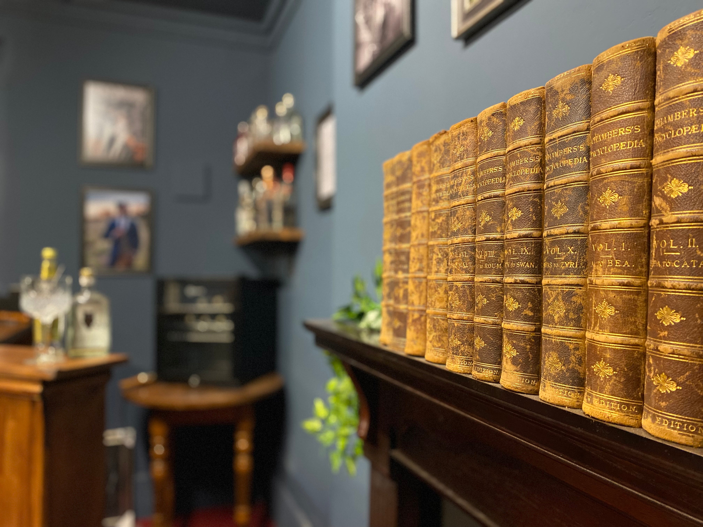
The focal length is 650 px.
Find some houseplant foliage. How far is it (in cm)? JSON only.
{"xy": [342, 388], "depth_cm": 155.2}
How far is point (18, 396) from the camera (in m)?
1.62
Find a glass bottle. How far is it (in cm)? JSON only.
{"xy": [59, 320], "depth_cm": 180.6}
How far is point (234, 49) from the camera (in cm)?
311.8
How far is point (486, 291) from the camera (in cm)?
91.7
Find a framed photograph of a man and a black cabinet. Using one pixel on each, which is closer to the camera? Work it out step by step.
Framed photograph of a man: pixel (117, 230), depth ≈ 291.5 cm
Black cabinet: pixel (215, 329), depth ≈ 264.0 cm
Depths: 264.0 < 291.5
Answer: black cabinet
